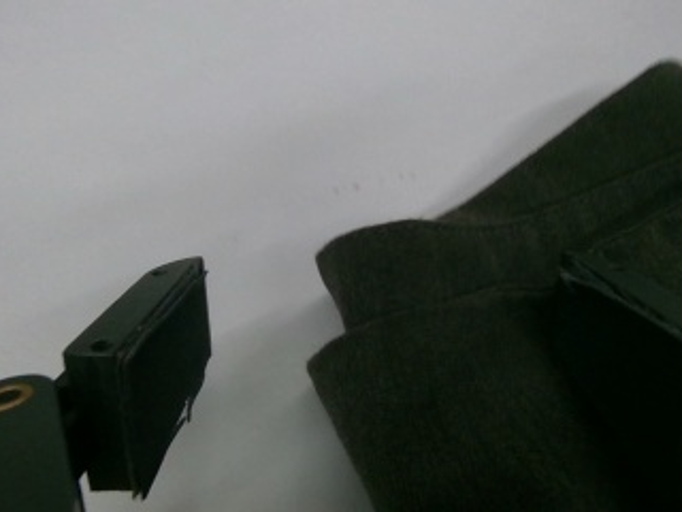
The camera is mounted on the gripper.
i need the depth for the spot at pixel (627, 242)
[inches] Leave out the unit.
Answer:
4.5
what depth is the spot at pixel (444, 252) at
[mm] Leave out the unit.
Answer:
105
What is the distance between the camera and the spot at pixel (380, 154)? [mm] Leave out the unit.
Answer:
150
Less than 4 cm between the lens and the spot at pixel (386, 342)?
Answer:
No.
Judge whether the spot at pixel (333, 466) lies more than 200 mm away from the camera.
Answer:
No.
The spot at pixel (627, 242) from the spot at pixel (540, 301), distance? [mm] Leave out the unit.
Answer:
33
